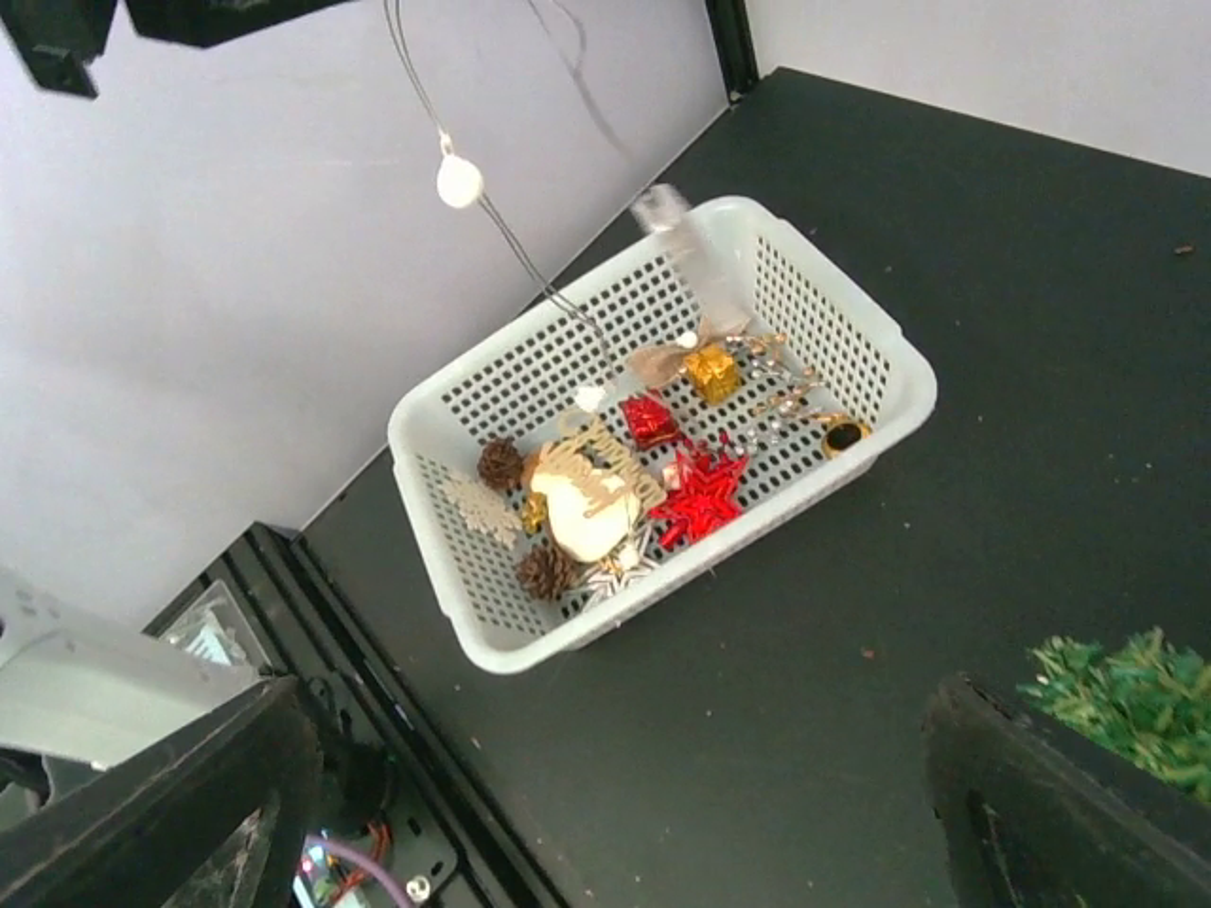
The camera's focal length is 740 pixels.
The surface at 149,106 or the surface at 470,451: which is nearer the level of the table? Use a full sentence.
Of the surface at 149,106 and the surface at 470,451, the surface at 470,451 is lower.
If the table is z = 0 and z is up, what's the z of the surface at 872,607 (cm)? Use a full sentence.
Measured up from the table, the surface at 872,607 is at 0.0 cm.
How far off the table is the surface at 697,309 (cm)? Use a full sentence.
Measured up from the table, the surface at 697,309 is at 3.5 cm.
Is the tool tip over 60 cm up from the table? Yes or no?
no
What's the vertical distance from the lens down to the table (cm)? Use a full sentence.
The camera is 52.2 cm above the table.
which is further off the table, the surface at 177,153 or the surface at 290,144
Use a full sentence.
Of the surface at 177,153 and the surface at 290,144, the surface at 177,153 is higher.
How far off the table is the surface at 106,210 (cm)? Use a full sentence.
The surface at 106,210 is 30.4 cm above the table.
